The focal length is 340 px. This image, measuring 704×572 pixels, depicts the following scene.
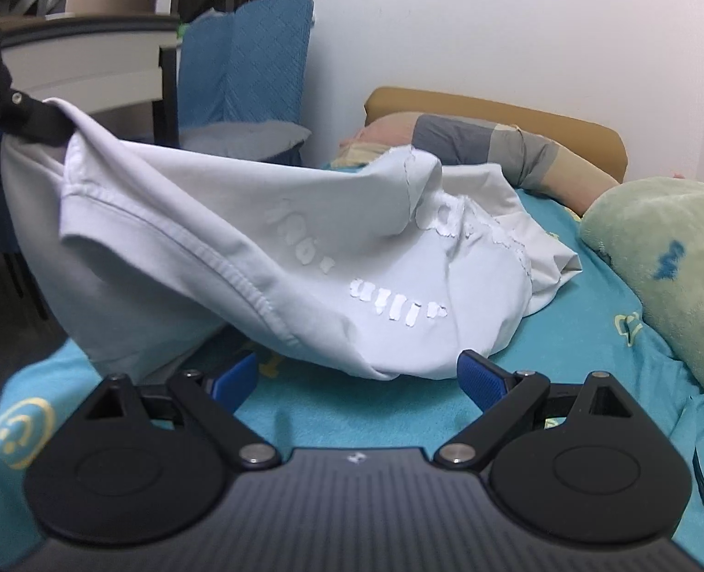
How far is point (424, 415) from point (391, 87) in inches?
41.45

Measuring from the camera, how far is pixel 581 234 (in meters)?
0.421

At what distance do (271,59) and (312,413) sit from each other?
44.33 inches

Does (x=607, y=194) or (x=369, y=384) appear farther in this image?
(x=607, y=194)

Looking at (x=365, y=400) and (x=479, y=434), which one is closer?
(x=479, y=434)

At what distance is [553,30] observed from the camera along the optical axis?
707 millimetres

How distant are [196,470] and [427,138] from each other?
71.0cm

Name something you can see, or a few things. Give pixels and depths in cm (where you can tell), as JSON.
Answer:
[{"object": "green fleece blanket", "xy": [661, 255]}, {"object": "turquoise bed sheet", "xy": [583, 338], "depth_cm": 25.7}, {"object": "white T-shirt", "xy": [270, 246]}]

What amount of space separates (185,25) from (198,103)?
545mm

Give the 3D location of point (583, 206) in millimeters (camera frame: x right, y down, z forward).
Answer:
(464, -157, 559)

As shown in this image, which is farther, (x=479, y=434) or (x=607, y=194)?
(x=607, y=194)

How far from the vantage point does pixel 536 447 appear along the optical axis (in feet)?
0.178

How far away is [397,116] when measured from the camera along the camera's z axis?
0.719 meters

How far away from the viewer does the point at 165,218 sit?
110 millimetres

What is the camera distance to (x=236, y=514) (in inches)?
1.62

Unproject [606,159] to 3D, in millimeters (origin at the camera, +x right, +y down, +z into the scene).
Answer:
(761, -373, 762)

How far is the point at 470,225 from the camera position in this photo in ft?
0.820

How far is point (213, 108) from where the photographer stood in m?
1.153
